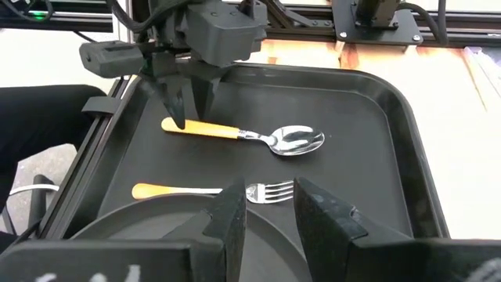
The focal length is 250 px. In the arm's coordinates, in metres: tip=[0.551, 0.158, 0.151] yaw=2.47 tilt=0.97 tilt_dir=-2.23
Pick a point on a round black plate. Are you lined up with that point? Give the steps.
Round black plate: at (274, 262)
Going straight down, the gripper lands at: (264, 255)
Offset right in the image ≈ 0.009 m
Offset up in the image ≈ -0.006 m
Image right, in the arm's axes = (cos(yaw), sin(yaw)) = (cos(2.47), sin(2.47)) = (-0.783, 0.622)
Image up, in the arm's axes = (-sin(yaw), cos(yaw)) = (-0.622, -0.783)
Move = offset right · image right + offset up · image up = 0.009 · (-0.783, 0.622) + (-0.006) · (-0.622, -0.783) = (-0.003, 0.010) m
Goal = tip + move = (0.551, 0.158) + (-0.003, 0.010) = (0.548, 0.168) m
Distance to move = √((-0.003)² + 0.010²) = 0.010 m
Lined up (within 0.02 m)? 0.010 < 0.02, so yes
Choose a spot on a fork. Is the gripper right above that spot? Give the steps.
Fork: at (274, 193)
Going straight down, the gripper lands at: (264, 255)
Offset right in the image ≈ 0.012 m
Offset up in the image ≈ 0.062 m
Image right, in the arm's axes = (cos(yaw), sin(yaw)) = (cos(2.47), sin(2.47)) = (-0.783, 0.622)
Image up, in the arm's axes = (-sin(yaw), cos(yaw)) = (-0.622, -0.783)
Move = offset right · image right + offset up · image up = 0.012 · (-0.783, 0.622) + 0.062 · (-0.622, -0.783) = (-0.048, -0.041) m
Goal = tip + move = (0.551, 0.158) + (-0.048, -0.041) = (0.503, 0.117) m
Distance to move = √((-0.048)² + (-0.041)²) = 0.063 m
Lined up (within 0.02 m)? 0.063 ≥ 0.02, so no
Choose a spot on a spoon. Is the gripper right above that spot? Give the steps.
Spoon: at (293, 140)
Going straight down, the gripper lands at: (264, 255)
Offset right in the image ≈ 0.037 m
Offset up in the image ≈ 0.122 m
Image right, in the arm's axes = (cos(yaw), sin(yaw)) = (cos(2.47), sin(2.47)) = (-0.783, 0.622)
Image up, in the arm's axes = (-sin(yaw), cos(yaw)) = (-0.622, -0.783)
Move = offset right · image right + offset up · image up = 0.037 · (-0.783, 0.622) + 0.122 · (-0.622, -0.783) = (-0.105, -0.073) m
Goal = tip + move = (0.551, 0.158) + (-0.105, -0.073) = (0.446, 0.085) m
Distance to move = √((-0.105)² + (-0.073)²) = 0.128 m
Lined up (within 0.02 m)? 0.128 ≥ 0.02, so no
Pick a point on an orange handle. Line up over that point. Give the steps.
Orange handle: at (197, 128)
Going straight down, the gripper lands at: (264, 255)
Offset right in the image ≈ -0.076 m
Offset up in the image ≈ 0.143 m
Image right, in the arm's axes = (cos(yaw), sin(yaw)) = (cos(2.47), sin(2.47)) = (-0.783, 0.622)
Image up, in the arm's axes = (-sin(yaw), cos(yaw)) = (-0.622, -0.783)
Move = offset right · image right + offset up · image up = -0.076 · (-0.783, 0.622) + 0.143 · (-0.622, -0.783) = (-0.029, -0.159) m
Goal = tip + move = (0.551, 0.158) + (-0.029, -0.159) = (0.522, -0.001) m
Distance to move = √((-0.029)² + (-0.159)²) = 0.162 m
Lined up to begin with (within 0.02 m)? 0.162 ≥ 0.02, so no
